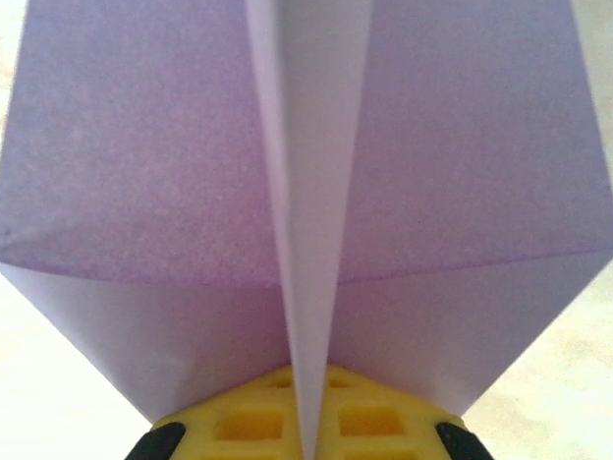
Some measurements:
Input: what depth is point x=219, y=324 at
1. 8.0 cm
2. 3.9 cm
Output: 1. 8.0 cm
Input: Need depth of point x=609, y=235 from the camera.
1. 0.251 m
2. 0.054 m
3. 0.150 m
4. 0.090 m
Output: 4. 0.090 m
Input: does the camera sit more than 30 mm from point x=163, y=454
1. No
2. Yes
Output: 2. Yes
